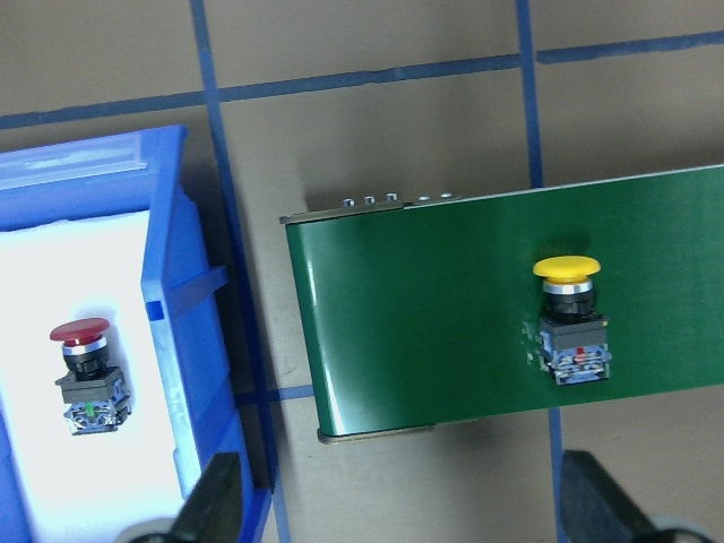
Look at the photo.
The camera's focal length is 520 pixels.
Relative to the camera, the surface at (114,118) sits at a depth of 40 cm.
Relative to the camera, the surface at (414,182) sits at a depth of 41 cm.
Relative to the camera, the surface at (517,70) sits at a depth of 40 cm.
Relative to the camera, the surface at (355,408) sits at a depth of 36 cm.
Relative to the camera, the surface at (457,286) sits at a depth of 35 cm.
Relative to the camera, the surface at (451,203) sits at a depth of 34 cm.
